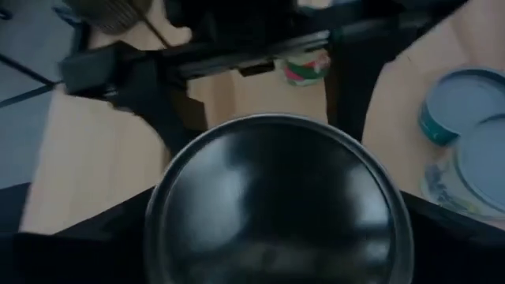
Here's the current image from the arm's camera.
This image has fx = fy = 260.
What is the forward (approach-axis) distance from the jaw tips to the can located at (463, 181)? Still 4.0 cm.
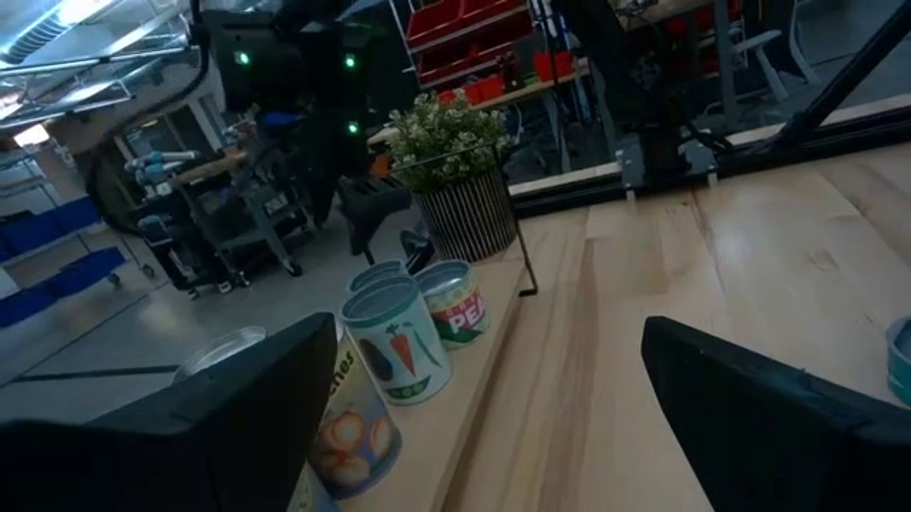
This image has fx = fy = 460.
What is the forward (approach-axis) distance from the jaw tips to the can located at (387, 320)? Still 19.5 cm.
